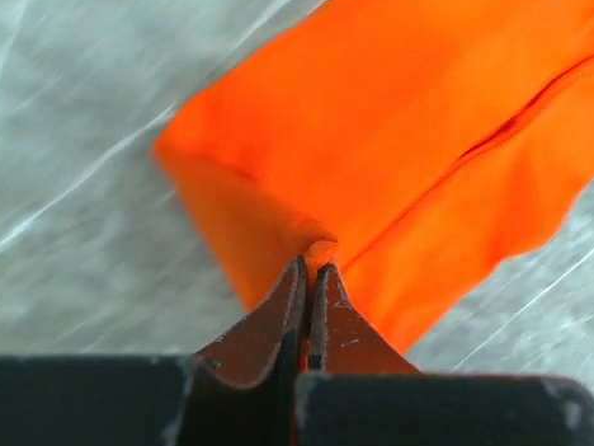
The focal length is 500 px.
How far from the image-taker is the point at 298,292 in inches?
4.57

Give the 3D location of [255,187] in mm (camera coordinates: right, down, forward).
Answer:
(-17, -15, 212)

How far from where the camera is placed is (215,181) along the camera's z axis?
205mm

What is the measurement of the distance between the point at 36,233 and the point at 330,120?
0.133 m

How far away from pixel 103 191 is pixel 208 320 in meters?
0.089

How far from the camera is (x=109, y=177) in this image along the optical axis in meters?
0.210

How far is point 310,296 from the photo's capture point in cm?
11.8

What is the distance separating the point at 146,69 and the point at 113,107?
2.0cm

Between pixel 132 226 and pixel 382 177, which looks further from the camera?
pixel 382 177

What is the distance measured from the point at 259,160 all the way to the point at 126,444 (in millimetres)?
197

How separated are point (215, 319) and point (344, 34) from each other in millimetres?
155

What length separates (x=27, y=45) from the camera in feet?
0.587

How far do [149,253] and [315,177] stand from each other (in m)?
0.084

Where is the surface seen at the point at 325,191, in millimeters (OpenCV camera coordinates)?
(14, -16, 243)

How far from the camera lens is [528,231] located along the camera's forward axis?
310 millimetres

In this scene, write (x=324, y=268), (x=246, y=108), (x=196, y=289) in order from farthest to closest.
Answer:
1. (x=196, y=289)
2. (x=246, y=108)
3. (x=324, y=268)

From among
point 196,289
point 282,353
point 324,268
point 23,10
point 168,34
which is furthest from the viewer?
point 196,289

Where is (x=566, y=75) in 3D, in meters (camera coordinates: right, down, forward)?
(0.154, -0.084, 0.270)

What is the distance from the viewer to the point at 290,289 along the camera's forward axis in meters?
0.119

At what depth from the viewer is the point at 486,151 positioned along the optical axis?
27.1 cm

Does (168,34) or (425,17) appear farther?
(425,17)

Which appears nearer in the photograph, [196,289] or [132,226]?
[132,226]

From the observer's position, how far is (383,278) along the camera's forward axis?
0.926 feet
